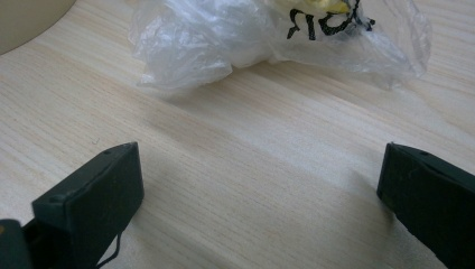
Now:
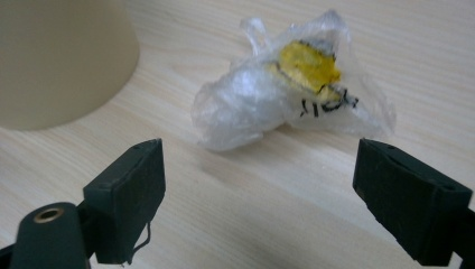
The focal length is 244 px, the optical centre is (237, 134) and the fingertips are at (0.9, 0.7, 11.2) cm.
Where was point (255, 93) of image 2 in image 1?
out of view
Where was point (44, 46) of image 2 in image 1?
out of view
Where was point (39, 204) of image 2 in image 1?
out of view
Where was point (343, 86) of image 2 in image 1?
out of view
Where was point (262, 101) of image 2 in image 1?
[226, 6]
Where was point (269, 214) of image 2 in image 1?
[241, 185]
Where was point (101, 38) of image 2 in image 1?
out of view
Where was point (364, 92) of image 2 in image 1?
[385, 8]
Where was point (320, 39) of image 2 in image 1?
out of view
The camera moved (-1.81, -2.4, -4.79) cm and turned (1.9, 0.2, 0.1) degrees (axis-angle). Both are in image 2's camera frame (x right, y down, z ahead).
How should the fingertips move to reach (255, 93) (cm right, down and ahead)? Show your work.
Same point in image 1: out of view, so can't triangulate
Depth ~ 13.6 cm
Right of the camera = (x - centre x) * depth / focal length = (255 - 237) * 13.6 / 244 = 1.0 cm
Down from the camera = (y - centre y) * depth / focal length = (93 - 134) * 13.6 / 244 = -2.3 cm
Offset = (right, down, depth) - fingertips = (1.0, -2.3, 13.6) - (0.9, 0.7, 11.2) = (0.1, -3.0, 2.4) cm
Would the fingertips close on that exact spot? no
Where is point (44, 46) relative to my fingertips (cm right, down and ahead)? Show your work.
Same point in image 1: out of view, so can't triangulate
Depth ~ 13.6 cm
Right of the camera = (x - centre x) * depth / focal length = (44 - 237) * 13.6 / 244 = -10.8 cm
Down from the camera = (y - centre y) * depth / focal length = (46 - 134) * 13.6 / 244 = -4.9 cm
Offset = (right, down, depth) - fingertips = (-10.8, -4.9, 13.6) - (0.9, 0.7, 11.2) = (-11.7, -5.6, 2.4) cm
Would the fingertips close on that exact spot? no
